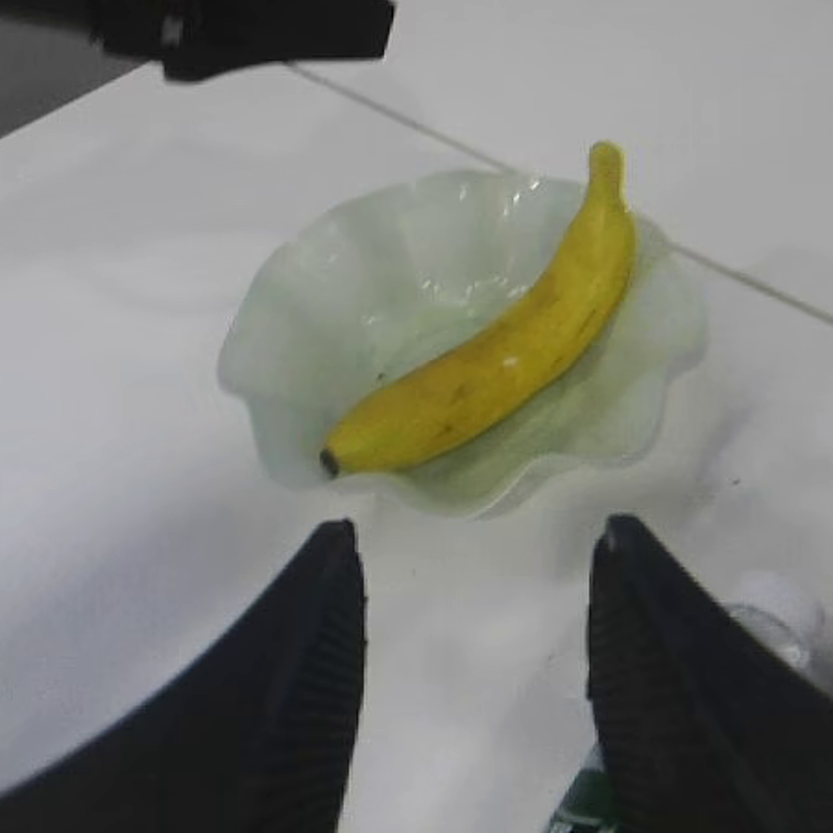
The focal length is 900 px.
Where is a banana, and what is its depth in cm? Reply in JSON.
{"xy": [460, 394], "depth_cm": 41.3}
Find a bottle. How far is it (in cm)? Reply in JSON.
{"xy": [772, 606], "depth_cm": 31.9}
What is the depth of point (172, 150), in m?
0.658
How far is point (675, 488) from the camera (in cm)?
40.6
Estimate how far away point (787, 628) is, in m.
0.313
